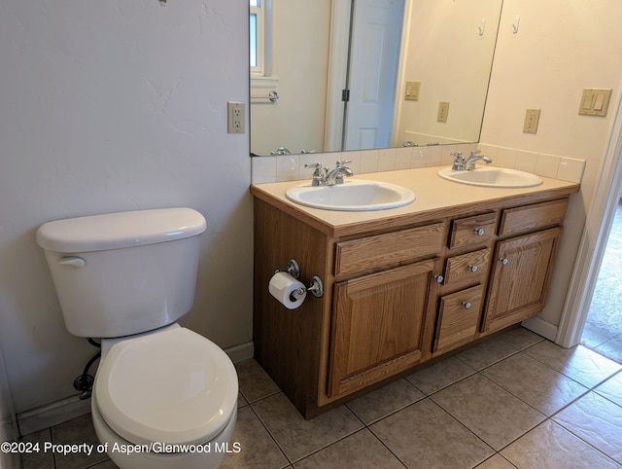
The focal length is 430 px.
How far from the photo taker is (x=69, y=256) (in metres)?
1.22

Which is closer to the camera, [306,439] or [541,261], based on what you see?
[306,439]

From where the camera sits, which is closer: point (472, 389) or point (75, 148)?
point (75, 148)

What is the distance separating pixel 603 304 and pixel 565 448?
1.48 m

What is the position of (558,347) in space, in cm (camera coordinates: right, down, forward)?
(125, 57, 214)

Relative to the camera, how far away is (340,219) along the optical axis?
132 centimetres

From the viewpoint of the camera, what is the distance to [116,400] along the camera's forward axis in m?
1.04

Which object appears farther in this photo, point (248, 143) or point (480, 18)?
point (480, 18)

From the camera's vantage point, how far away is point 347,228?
4.22 feet

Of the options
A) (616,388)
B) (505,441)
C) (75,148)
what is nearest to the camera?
(75,148)

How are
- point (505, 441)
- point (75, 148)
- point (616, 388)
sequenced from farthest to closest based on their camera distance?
1. point (616, 388)
2. point (505, 441)
3. point (75, 148)

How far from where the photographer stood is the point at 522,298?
2045mm

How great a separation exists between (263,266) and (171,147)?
1.88 feet

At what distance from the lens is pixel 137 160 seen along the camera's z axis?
1.41 m

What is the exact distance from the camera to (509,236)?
184cm

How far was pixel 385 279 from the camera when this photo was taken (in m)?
1.47

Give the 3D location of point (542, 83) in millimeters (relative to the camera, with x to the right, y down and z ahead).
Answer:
(1114, -726, 2047)

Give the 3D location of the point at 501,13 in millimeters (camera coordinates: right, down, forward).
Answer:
(971, -1125, 2166)

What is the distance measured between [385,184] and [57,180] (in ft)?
3.84

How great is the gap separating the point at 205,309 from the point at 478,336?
122cm

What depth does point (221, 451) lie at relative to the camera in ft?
3.40

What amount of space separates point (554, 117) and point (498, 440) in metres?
1.47

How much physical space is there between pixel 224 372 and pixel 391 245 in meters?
0.67
